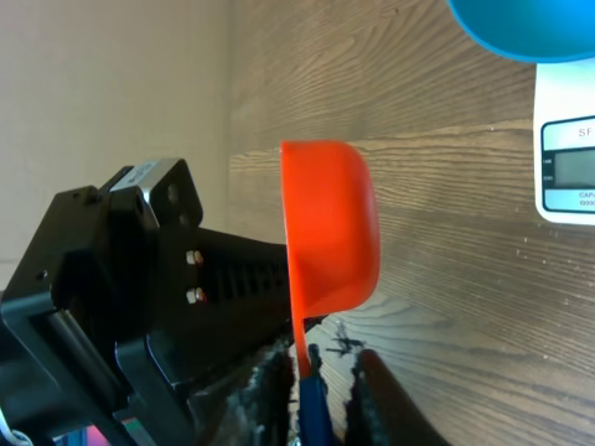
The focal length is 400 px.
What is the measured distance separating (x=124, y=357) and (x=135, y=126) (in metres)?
0.753

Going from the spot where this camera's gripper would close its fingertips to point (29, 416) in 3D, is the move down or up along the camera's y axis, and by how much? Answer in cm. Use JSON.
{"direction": "down", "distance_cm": 2.5}

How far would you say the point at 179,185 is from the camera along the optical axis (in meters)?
0.198

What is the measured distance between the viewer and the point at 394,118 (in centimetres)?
39.6

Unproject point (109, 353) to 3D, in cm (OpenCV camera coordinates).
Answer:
(-5.6, 3.9, 12.5)

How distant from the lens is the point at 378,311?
16.54 inches

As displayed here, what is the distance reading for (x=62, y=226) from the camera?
0.435ft

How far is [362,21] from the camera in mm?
442

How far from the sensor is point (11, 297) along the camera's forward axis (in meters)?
0.106

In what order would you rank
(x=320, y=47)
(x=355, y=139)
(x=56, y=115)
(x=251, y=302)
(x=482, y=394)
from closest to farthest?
(x=251, y=302) → (x=482, y=394) → (x=355, y=139) → (x=320, y=47) → (x=56, y=115)

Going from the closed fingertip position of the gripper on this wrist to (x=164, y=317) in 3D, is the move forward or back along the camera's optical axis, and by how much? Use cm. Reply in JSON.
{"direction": "forward", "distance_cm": 3.3}

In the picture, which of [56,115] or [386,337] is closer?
[386,337]

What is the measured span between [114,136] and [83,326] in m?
0.741

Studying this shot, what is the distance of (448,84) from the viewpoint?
1.097 feet

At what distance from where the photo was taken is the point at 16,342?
0.130 metres

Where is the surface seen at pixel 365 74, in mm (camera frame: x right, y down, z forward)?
(75, -164, 440)

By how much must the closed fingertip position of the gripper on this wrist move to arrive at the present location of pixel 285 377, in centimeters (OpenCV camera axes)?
(-0.9, -0.3, -1.1)

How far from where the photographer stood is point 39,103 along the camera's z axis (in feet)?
2.342

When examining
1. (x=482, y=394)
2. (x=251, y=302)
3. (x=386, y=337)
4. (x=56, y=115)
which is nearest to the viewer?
(x=251, y=302)

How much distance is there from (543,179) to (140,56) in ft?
2.487

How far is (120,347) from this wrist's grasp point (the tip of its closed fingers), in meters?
0.064

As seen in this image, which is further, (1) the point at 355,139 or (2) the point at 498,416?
(1) the point at 355,139

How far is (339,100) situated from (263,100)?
244 millimetres

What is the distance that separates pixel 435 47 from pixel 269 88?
376 mm

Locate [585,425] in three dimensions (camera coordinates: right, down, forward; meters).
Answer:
(0.181, 0.127, 0.238)

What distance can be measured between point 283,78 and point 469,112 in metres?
0.378

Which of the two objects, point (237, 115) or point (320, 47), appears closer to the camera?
point (320, 47)
